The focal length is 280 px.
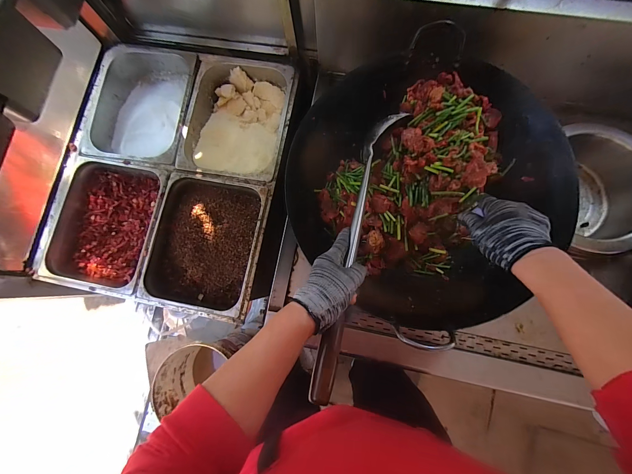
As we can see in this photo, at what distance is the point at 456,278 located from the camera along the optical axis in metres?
0.52

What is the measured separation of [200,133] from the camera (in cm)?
74.5

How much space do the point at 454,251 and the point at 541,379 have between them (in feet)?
0.98

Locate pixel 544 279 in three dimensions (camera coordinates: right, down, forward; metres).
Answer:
(0.263, 0.049, 0.320)

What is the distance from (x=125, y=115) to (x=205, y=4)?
14.49 inches

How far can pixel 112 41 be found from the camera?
76.9 cm

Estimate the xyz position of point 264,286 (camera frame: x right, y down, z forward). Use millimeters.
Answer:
(-122, 118, 663)

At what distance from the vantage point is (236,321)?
618mm

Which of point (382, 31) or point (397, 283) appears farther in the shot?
point (382, 31)

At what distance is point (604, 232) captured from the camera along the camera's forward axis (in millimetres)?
625

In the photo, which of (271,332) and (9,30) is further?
(9,30)

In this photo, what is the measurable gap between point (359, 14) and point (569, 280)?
0.66 m

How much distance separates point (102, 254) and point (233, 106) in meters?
0.52

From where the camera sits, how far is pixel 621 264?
0.57 meters

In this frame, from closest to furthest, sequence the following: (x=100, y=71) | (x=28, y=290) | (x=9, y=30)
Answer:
(x=9, y=30) < (x=28, y=290) < (x=100, y=71)

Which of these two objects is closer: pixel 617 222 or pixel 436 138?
pixel 436 138

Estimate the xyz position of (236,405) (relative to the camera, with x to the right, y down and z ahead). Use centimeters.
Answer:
(-8.0, 16.9, 27.8)

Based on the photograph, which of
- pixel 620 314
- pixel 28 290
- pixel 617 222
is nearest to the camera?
pixel 620 314

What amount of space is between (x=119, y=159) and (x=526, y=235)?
2.842 ft

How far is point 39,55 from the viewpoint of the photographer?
489 mm

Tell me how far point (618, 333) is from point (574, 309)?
0.04 metres

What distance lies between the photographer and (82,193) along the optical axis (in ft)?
2.36

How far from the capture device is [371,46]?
2.213ft
